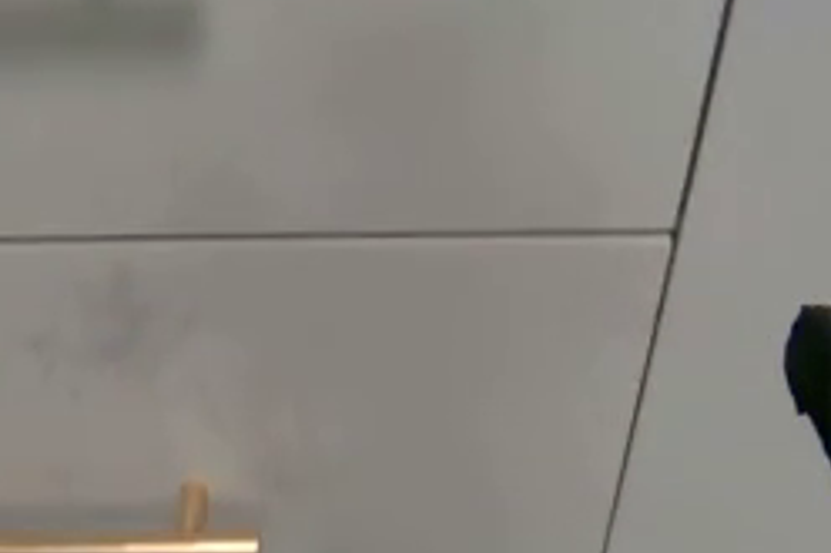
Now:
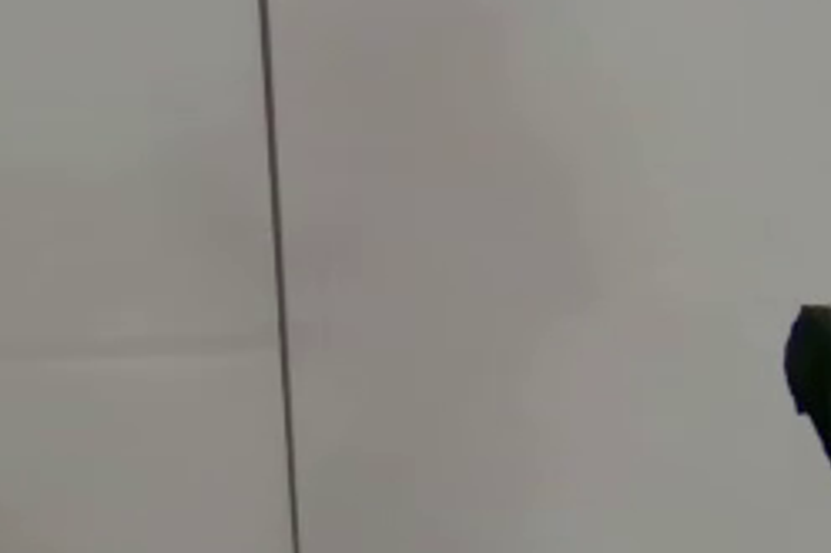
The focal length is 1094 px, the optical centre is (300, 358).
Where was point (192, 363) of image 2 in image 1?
[561, 253]
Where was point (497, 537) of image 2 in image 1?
[826, 470]
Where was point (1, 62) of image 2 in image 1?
out of view
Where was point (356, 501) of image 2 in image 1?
[690, 422]
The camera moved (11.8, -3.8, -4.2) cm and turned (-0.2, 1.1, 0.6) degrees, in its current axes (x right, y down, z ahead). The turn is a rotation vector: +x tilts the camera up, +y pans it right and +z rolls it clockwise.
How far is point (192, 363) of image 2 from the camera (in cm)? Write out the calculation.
Same point in image 1: (561, 253)
Lens distortion: small
With the camera's turn undone = (561, 253) rotated by (0.2, -1.1, -0.6) degrees = (538, 247)
Shift in x = 538 - 192 = 346 px
Pixels from centre = 538 - 300 = 238 px
Depth = (focal length * move right - pixels from centre * move ahead) / shift = (1094 * 11.8 - 238 * (-4.2)) / 346 = (12909.2 - (-999.6)) / 346 = 13908.8 / 346 = 40.2 cm
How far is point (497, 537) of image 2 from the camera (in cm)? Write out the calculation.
Same point in image 1: (826, 470)
Lens distortion: small
With the camera's turn undone = (826, 470) rotated by (0.2, -1.1, -0.6) degrees = (801, 460)
Shift in x = 801 - 497 = 304 px
Pixels from centre = 801 - 300 = 501 px
Depth = (focal length * move right - pixels from centre * move ahead) / shift = (1094 * 11.8 - 501 * (-4.2)) / 304 = (12909.2 - (-2104.2)) / 304 = 15013.4 / 304 = 49.4 cm
